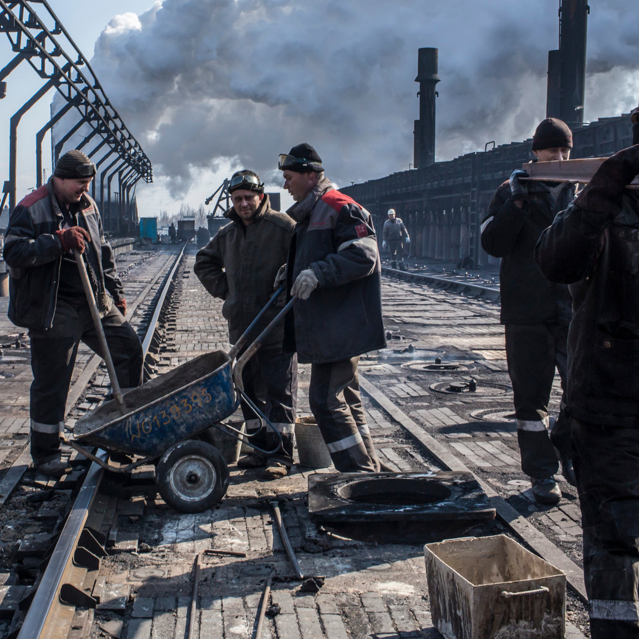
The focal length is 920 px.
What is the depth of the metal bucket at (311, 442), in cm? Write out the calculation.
Endpoints: (308, 416), (316, 467)
Real size ≈ 32.9 cm
Apparent size = √((316 − 308)² + (467 − 416)²) = 52 px
Distance = focal length × real size ÷ apparent size = 920 × 32.9 ÷ 52 = 582.1 cm
